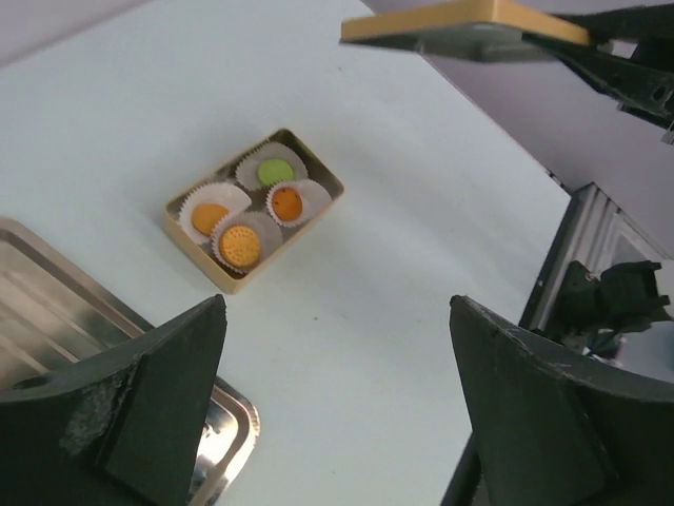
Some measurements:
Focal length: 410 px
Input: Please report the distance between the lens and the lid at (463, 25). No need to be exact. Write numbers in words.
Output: Two hundred eighteen millimetres.
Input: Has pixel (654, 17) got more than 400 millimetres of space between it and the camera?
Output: Nope.
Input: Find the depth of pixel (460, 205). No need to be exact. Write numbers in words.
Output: Six hundred fifty-eight millimetres.
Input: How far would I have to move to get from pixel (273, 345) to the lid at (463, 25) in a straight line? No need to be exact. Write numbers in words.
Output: Three hundred sixty-three millimetres.
